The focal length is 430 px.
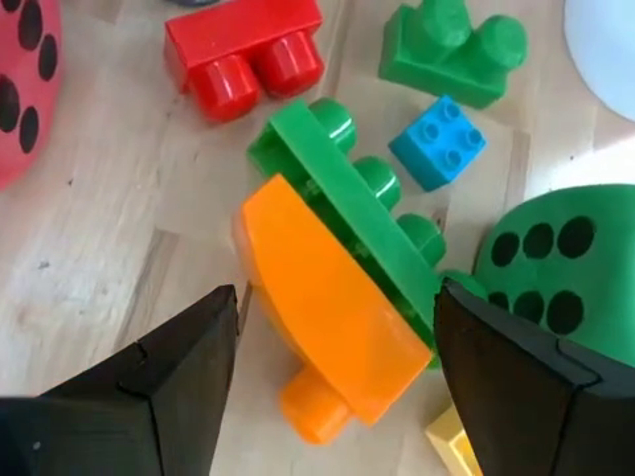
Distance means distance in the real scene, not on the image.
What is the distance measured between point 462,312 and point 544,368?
0.081 ft

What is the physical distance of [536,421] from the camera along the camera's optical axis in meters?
0.068

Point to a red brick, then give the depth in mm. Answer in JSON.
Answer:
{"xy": [241, 53], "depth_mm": 169}

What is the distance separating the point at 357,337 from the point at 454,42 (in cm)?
13.6

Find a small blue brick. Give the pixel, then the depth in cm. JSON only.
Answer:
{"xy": [437, 139], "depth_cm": 19.5}

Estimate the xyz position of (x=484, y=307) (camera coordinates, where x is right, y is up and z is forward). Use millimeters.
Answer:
(35, -14, 90)

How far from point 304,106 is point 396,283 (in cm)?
7.7

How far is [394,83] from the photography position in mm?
219

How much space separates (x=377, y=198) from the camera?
6.81 inches

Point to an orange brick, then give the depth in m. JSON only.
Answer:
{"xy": [331, 311], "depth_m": 0.158}

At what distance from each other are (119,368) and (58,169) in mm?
134

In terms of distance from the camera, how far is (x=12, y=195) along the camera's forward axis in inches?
6.28

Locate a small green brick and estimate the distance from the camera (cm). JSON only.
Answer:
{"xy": [457, 49], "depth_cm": 20.7}

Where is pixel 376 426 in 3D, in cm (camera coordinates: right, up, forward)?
(2.6, -8.3, 19.1)

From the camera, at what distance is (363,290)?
16.3 centimetres

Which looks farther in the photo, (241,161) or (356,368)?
(241,161)

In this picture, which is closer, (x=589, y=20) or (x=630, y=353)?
(x=630, y=353)

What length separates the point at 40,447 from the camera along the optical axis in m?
0.037

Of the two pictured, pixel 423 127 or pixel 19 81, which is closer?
pixel 19 81

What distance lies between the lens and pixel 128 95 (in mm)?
179

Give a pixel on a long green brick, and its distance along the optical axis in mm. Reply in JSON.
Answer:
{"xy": [364, 198], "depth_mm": 169}

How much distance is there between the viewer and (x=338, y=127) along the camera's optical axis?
173mm
